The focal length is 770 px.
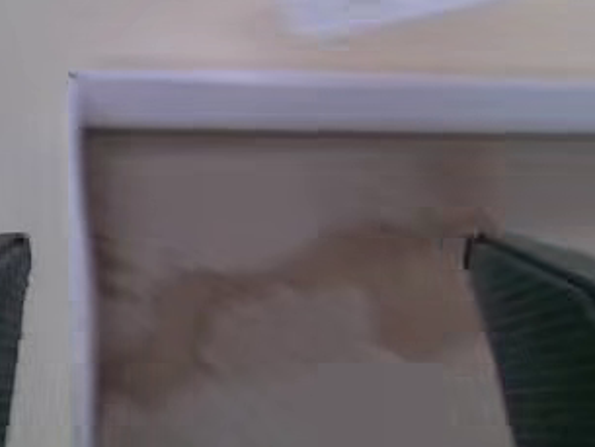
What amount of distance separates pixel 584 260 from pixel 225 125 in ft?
0.364

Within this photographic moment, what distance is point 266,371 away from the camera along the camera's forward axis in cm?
16.7

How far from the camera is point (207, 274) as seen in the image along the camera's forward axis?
6.68 inches

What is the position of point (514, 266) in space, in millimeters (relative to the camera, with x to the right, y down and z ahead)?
(24, 5, 92)

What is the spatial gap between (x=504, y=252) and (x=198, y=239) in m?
0.089

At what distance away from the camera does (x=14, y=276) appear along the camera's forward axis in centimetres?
9.0

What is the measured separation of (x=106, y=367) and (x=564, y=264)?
0.323 feet

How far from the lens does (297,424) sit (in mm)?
163

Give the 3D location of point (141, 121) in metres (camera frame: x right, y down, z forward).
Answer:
(-0.037, -0.024, 0.177)

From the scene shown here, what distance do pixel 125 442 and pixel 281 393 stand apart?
3.6cm

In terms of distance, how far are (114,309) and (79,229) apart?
0.060ft

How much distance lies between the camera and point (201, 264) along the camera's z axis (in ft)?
0.559

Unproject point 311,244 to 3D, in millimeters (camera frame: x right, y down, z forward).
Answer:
(3, 5, 181)

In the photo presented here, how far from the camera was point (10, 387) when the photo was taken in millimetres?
87

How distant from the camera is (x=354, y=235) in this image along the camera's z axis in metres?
0.185

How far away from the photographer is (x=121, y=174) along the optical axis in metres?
0.171

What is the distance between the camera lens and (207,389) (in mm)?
160
